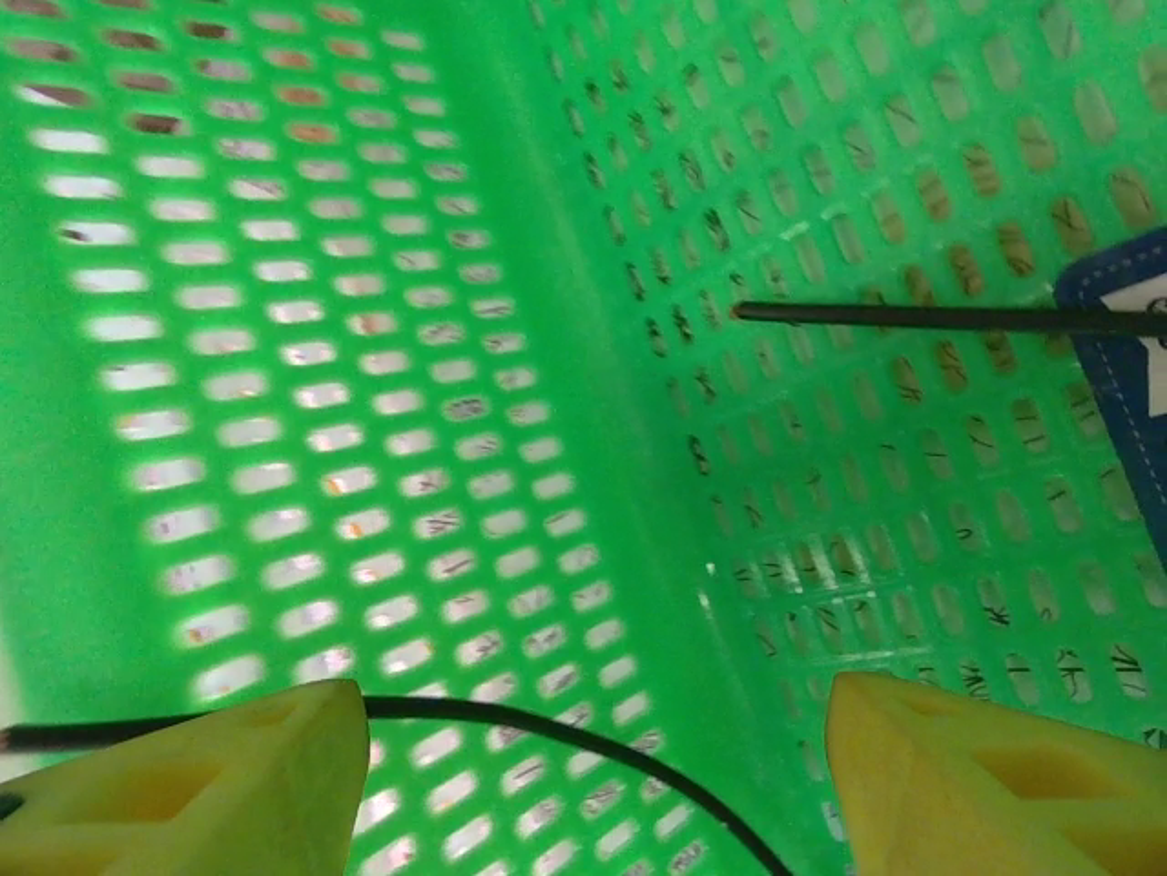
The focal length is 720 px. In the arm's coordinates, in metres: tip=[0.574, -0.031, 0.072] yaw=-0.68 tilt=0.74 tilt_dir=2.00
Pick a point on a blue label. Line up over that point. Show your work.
Blue label: at (1124, 278)
Going straight down, the gripper lands at: (760, 602)
Error right in the picture ~ 0.050 m
Error up in the picture ~ 0.054 m
Picture right, in the arm's axes = (cos(yaw), sin(yaw)) = (cos(-0.68), sin(-0.68)) = (0.778, -0.629)
Picture up, in the arm's axes = (-sin(yaw), cos(yaw)) = (0.629, 0.778)
Move = error right * picture right + error up * picture up = 0.050 * (0.778, -0.629) + 0.054 * (0.629, 0.778) = (0.073, 0.011) m
Target = tip + move = (0.574, -0.031) + (0.073, 0.011) = (0.647, -0.020) m
Distance to move = sqrt(0.073**2 + 0.011**2) = 0.074 m
Lined up before the move (within 0.02 m)? 0.074 >= 0.02, so no
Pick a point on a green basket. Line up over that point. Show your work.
Green basket: at (387, 396)
Going straight down, the gripper lands at: (760, 602)
Error right in the picture ~ -0.046 m
Error up in the picture ~ 0.039 m
Picture right, in the arm's axes = (cos(yaw), sin(yaw)) = (cos(-0.68), sin(-0.68)) = (0.778, -0.629)
Picture up, in the arm's axes = (-sin(yaw), cos(yaw)) = (0.629, 0.778)
Move = error right * picture right + error up * picture up = -0.046 * (0.778, -0.629) + 0.039 * (0.629, 0.778) = (-0.011, 0.059) m
Target = tip + move = (0.574, -0.031) + (-0.011, 0.059) = (0.563, 0.028) m
Distance to move = sqrt((-0.011)**2 + 0.059**2) = 0.060 m
Lined up before the move (within 0.02 m)? 0.060 >= 0.02, so no
